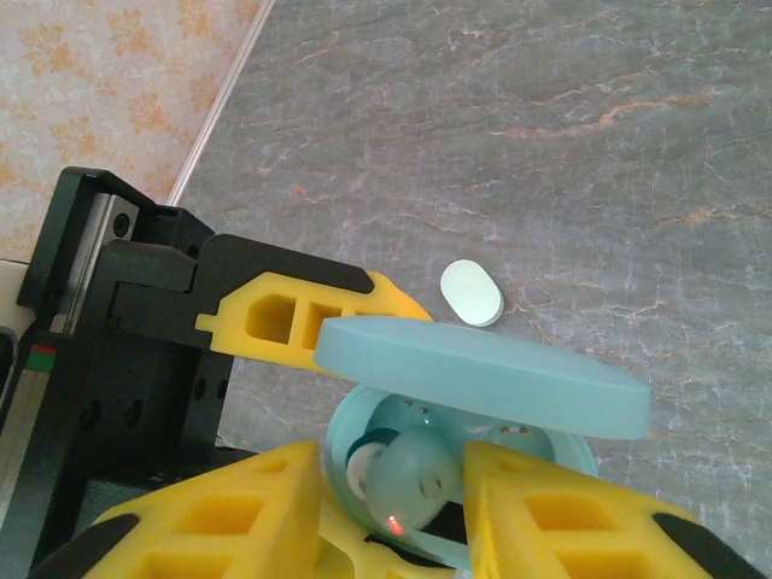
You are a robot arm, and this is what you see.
### quick one: x, y, z of the pale mint earbud from the camera in cm? axes x right, y up, z backward.
(0.5, -3.8, -9.4)

